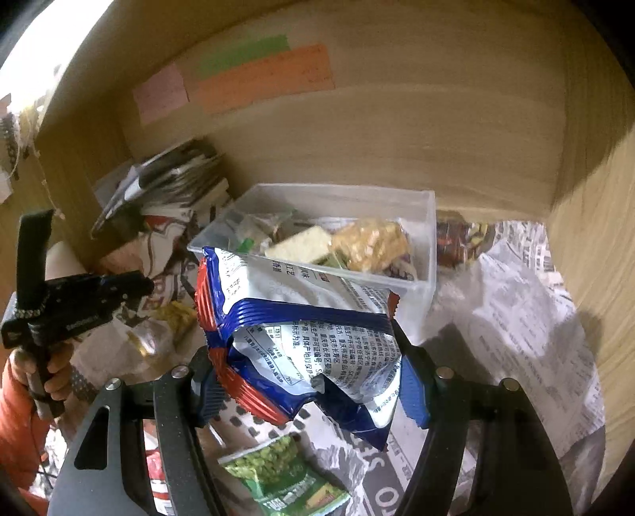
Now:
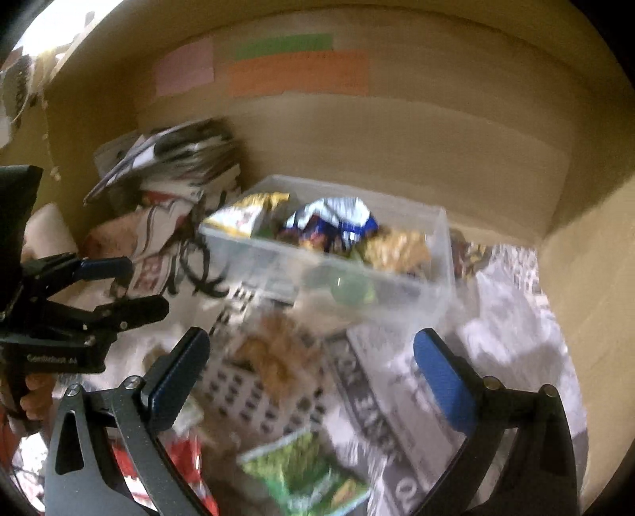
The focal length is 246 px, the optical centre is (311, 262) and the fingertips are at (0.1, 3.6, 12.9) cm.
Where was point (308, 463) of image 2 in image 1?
[285, 465]
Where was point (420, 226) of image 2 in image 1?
[411, 214]
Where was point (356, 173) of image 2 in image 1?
[337, 169]
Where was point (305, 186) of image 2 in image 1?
[290, 190]
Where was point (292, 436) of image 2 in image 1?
[274, 439]
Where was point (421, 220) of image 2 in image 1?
[412, 207]
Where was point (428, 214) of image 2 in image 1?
[418, 200]
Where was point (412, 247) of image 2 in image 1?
[387, 241]
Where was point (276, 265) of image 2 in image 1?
[257, 276]
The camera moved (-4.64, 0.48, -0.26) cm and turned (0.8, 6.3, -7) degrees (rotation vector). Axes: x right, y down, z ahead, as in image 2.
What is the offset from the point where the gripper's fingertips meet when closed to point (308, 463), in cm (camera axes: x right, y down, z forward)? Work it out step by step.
Match in image 1: (285, 465)
Lens distortion: too large to triangulate
Depth ≈ 12.2 cm
Right of the camera ≈ -0.2 cm
Down from the camera ≈ 13.3 cm
From the fingertips = (right, down, depth) - fingertips = (-0.2, 13.3, 12.2) - (0.1, 3.6, 12.9) = (-0.3, 9.7, -0.7) cm
Would the fingertips close on that exact spot? no
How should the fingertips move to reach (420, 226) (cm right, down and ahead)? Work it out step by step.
Match in image 1: (411, 214)
Lens distortion: small
Without the rotation = (411, 214) rotated by (-0.8, -6.3, 7) degrees = (385, 230)
Disparity in x = 385 - 420 = -35 px
Pixels from centre = 385 - 311 = 74 px
Depth = (focal length * move right - pixels from centre * move ahead) / disparity = (246 * (-4.64) - 74 * (-0.26)) / (-35) = (-1141.44 - (-19.24)) / (-35) = -1122.2 / (-35) = 32.1 cm
Right of the camera ≈ 15.4 cm
Down from the camera ≈ -5.1 cm
From the fingertips = (right, down, depth) - fingertips = (15.4, -5.1, 32.1) - (0.1, 3.6, 12.9) = (15.3, -8.7, 19.2) cm
Would the fingertips close on that exact spot? no
